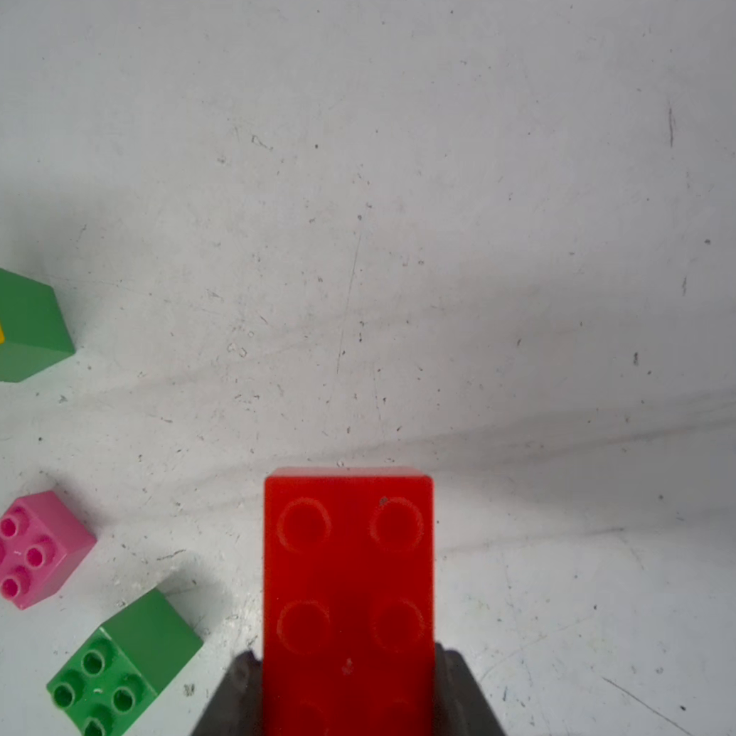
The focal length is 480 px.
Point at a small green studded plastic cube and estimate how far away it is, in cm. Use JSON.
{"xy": [138, 649], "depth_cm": 17.5}
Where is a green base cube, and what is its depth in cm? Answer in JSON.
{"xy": [38, 344], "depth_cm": 19.5}
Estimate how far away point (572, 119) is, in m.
0.191
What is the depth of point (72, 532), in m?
0.203
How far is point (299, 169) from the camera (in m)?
0.205
